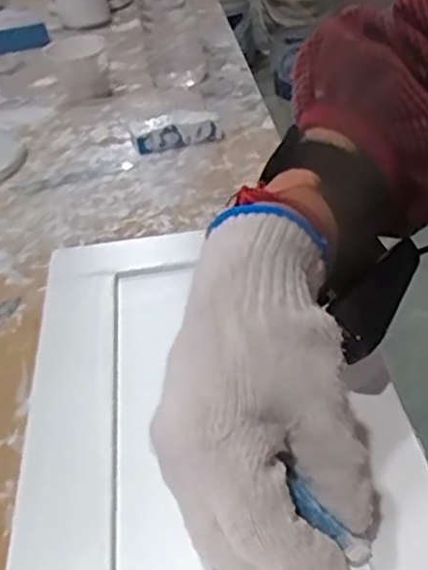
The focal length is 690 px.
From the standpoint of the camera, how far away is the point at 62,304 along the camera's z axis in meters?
0.42

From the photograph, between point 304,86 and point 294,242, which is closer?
point 294,242

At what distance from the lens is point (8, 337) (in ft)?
1.41

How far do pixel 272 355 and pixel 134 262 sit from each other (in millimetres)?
238

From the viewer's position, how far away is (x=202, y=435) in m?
0.22

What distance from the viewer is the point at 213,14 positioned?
98.3 centimetres

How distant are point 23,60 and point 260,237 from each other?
72.5 cm

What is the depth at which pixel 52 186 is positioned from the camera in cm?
59.3

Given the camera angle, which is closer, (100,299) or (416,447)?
(416,447)

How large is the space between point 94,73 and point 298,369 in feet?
1.85

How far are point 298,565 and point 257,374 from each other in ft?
0.21

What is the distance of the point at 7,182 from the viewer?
60.7 cm

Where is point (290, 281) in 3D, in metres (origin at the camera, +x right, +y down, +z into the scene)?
(0.028, -0.001, 0.255)

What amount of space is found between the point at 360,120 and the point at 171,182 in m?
0.29

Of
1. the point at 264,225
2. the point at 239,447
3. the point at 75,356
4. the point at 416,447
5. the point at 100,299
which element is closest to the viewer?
the point at 239,447

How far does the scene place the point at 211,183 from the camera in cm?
56.8

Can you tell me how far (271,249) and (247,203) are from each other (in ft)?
0.09

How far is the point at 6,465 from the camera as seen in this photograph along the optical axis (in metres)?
0.34

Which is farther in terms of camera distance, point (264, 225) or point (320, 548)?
point (264, 225)

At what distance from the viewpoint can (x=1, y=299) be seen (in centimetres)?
46.1

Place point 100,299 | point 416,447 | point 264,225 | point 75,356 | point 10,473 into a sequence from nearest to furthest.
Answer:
point 264,225 → point 416,447 → point 10,473 → point 75,356 → point 100,299

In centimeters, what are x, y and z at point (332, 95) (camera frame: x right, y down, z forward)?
(5.2, -8.0, 30.6)

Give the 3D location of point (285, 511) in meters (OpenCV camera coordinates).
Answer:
(0.023, 0.074, 0.218)
